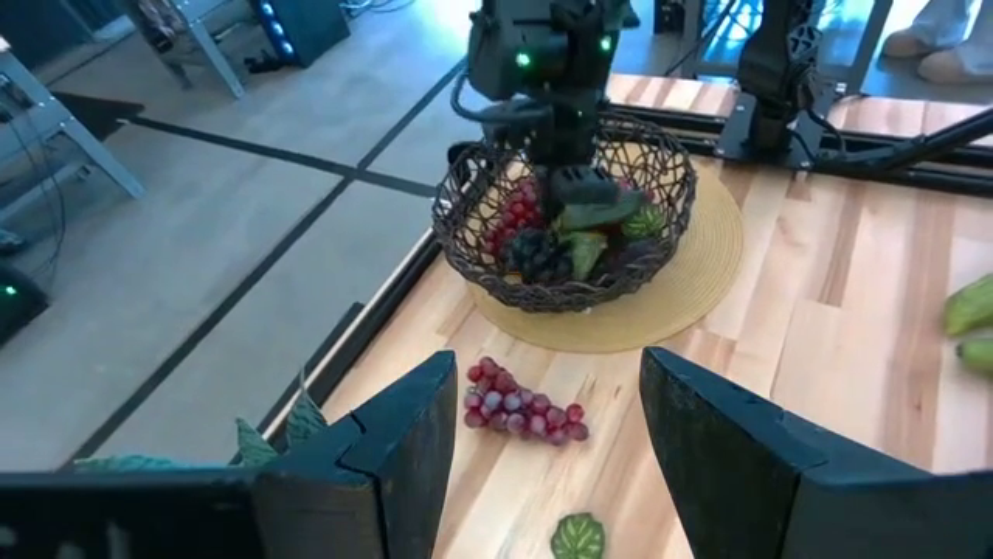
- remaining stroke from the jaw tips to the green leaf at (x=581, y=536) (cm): 24.3
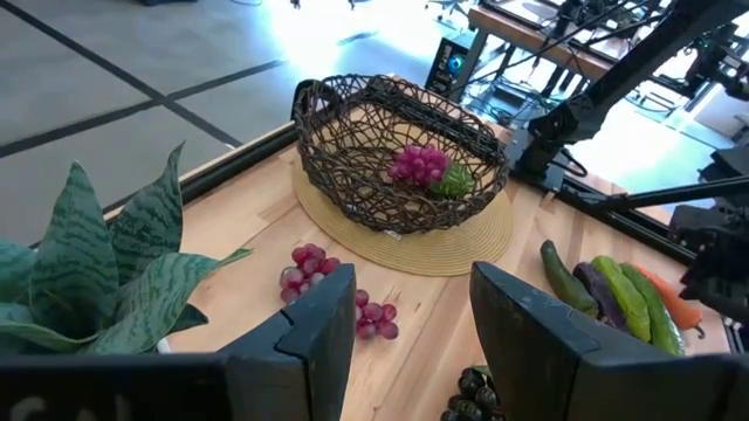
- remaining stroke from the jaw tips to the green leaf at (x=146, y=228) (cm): 11.2
